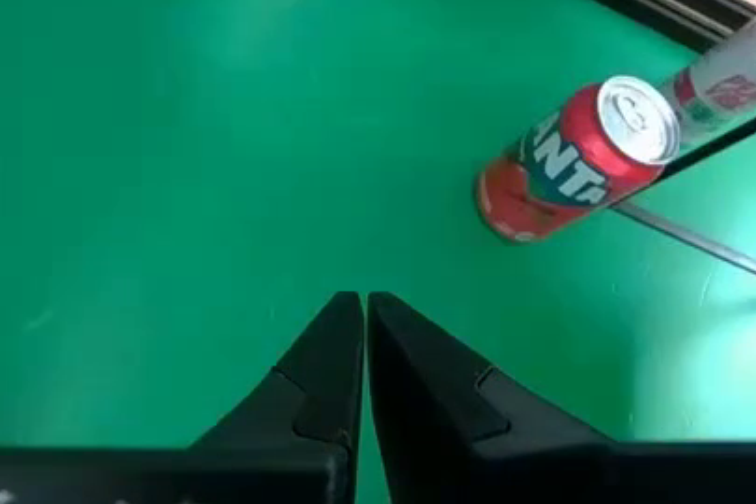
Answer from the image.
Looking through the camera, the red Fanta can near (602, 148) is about 32.2 cm away.
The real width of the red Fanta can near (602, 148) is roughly 5.9 cm.
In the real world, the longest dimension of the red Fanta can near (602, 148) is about 12.9 cm.
